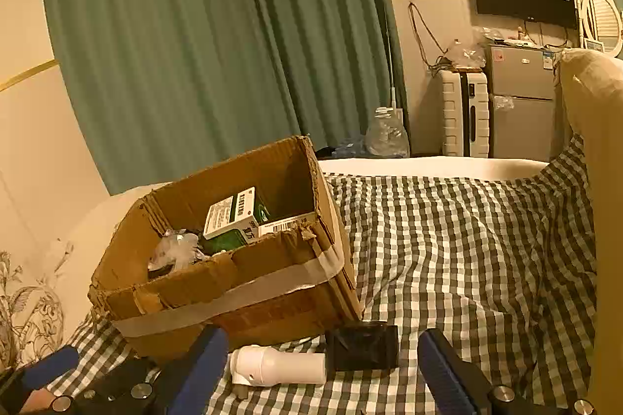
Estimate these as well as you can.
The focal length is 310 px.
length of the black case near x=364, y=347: 72 millimetres
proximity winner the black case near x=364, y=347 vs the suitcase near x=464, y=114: the black case
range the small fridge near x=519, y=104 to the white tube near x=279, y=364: 1769 millimetres
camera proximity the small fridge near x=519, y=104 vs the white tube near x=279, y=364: the white tube
